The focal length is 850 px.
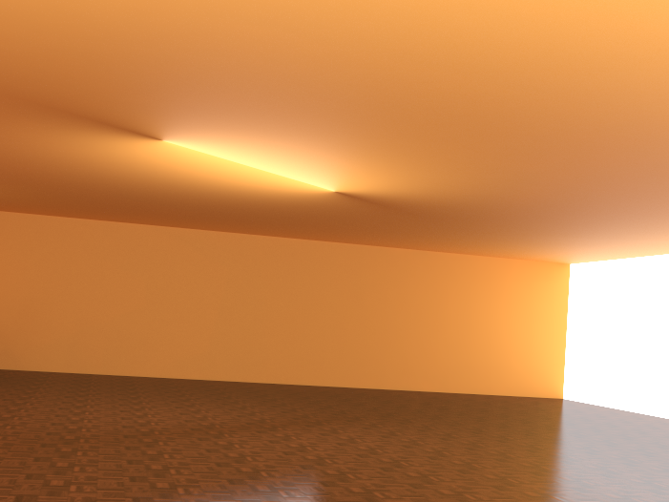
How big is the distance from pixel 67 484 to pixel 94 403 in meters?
3.13

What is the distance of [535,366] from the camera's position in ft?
35.1

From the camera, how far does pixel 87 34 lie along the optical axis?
123 inches

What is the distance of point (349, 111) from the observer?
400cm

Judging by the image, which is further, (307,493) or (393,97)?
(393,97)

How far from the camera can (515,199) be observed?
20.4 ft

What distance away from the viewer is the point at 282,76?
138 inches

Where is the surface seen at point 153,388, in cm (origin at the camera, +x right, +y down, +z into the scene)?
(-172, 131, 795)

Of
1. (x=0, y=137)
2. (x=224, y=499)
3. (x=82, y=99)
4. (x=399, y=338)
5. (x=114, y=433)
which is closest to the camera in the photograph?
(x=224, y=499)

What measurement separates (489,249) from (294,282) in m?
2.28

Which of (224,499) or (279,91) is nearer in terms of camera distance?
(224,499)

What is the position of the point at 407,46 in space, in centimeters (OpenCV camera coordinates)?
(26, -73, 305)

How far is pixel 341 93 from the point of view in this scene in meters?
3.70

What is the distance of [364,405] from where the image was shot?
25.7 ft

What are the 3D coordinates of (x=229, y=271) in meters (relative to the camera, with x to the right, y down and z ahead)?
(-1.21, 0.24, 9.75)

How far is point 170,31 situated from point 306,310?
23.2 feet

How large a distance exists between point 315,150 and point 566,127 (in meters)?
1.49

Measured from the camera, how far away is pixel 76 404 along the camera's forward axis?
6197 millimetres

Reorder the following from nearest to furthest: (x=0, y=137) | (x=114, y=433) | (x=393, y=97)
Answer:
1. (x=393, y=97)
2. (x=114, y=433)
3. (x=0, y=137)

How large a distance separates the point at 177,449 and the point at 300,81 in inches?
81.0

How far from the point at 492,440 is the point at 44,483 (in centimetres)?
339

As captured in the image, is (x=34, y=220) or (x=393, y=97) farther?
(x=34, y=220)

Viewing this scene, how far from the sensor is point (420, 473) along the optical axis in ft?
13.8
